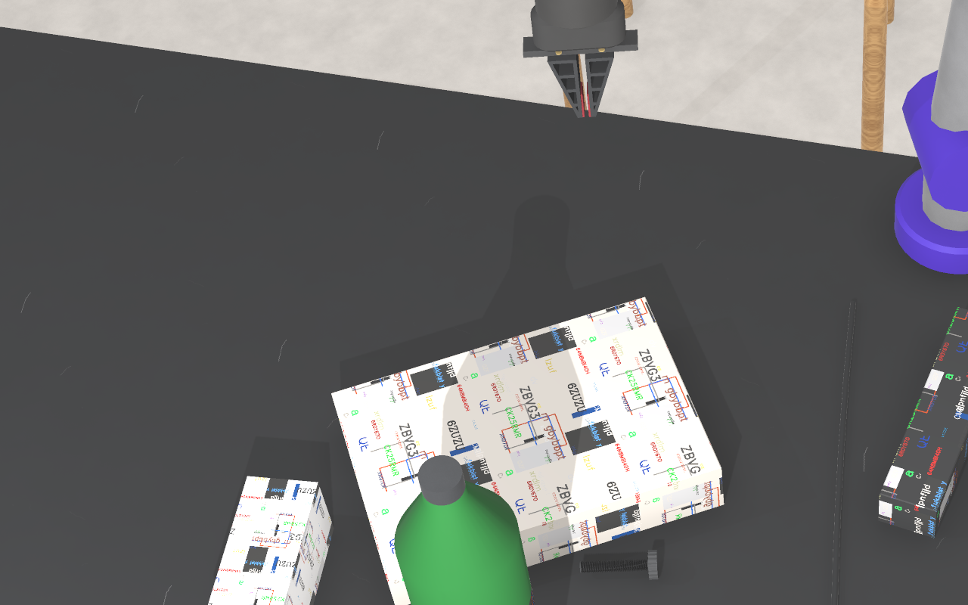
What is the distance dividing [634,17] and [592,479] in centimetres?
148.3

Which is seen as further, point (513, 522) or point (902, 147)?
point (902, 147)

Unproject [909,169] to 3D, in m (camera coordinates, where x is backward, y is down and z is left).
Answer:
(-1.882, -0.123, -0.394)

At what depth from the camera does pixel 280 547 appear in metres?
1.623

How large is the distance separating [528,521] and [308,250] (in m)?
0.416

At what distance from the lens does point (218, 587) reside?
1.607m

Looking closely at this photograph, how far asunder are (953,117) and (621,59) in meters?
1.302

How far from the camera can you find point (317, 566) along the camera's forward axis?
1673 millimetres

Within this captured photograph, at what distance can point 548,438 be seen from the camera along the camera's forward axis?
5.498 feet

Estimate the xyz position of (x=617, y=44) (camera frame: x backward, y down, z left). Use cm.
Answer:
(-159.5, -20.3, -10.5)

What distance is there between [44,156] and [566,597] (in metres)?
0.752

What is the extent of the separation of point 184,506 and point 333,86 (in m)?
0.507

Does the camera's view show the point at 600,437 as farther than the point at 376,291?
No

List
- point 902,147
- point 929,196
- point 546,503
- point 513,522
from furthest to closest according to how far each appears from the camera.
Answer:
point 902,147
point 929,196
point 546,503
point 513,522

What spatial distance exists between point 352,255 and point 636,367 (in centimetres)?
33.3

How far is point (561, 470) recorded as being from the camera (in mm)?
1654

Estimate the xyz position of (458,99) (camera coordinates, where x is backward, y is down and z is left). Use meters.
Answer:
(-2.015, -0.202, 0.025)

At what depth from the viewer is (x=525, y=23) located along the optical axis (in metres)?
3.030

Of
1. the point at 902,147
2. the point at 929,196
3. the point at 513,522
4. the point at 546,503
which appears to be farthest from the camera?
the point at 902,147

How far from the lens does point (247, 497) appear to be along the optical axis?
5.438ft

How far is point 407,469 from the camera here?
1.674 metres

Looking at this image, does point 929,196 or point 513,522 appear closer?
point 513,522

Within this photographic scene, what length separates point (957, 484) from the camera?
5.454ft
